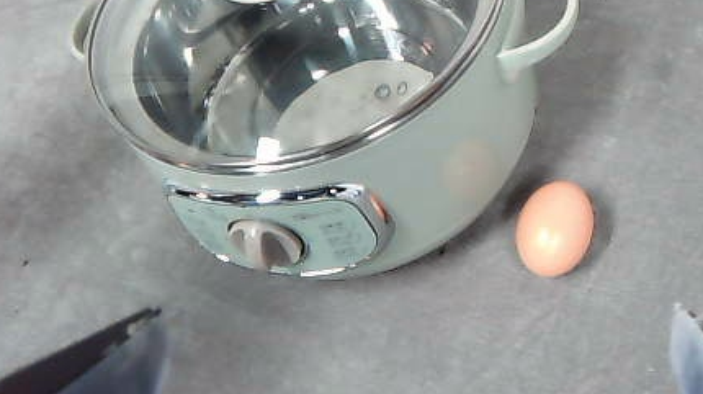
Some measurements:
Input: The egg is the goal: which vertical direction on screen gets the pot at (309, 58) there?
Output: down
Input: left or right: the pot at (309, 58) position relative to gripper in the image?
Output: left
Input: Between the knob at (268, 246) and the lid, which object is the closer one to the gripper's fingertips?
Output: the knob
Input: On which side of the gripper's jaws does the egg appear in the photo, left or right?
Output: right
